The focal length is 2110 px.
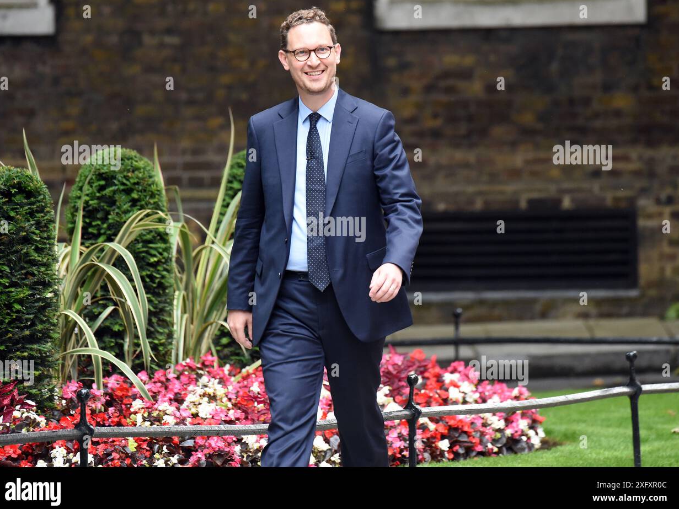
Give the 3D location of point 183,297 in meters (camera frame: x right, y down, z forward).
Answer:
(-0.96, 0.27, 12.98)

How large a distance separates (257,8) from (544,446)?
1066 cm

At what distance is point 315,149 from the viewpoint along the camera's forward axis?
8304mm

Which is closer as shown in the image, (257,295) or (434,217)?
(257,295)

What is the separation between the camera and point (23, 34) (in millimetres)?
22134

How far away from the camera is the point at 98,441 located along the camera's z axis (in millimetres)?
10467

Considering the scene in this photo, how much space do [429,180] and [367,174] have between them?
14.3m

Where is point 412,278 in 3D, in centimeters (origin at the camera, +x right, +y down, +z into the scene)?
(79, 26, 2277)

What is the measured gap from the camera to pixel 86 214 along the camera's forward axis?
12638 millimetres

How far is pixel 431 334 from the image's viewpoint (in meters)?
21.4

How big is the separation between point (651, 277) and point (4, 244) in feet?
43.3

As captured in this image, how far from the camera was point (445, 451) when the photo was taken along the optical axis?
11.7 m

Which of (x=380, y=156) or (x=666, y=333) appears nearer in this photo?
(x=380, y=156)

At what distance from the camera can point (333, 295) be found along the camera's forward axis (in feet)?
26.4

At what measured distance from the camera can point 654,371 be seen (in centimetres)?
1833

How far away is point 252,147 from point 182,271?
756 cm

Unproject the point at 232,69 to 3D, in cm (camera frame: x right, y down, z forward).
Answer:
(-113, -196, 2229)

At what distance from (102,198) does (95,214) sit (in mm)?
117

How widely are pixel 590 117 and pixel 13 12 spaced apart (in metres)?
6.16

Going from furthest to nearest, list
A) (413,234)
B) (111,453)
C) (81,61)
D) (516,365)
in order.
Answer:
(81,61) → (516,365) → (111,453) → (413,234)

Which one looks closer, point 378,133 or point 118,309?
point 378,133

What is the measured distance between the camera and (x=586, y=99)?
22.2 m

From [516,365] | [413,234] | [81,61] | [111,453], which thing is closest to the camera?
[413,234]
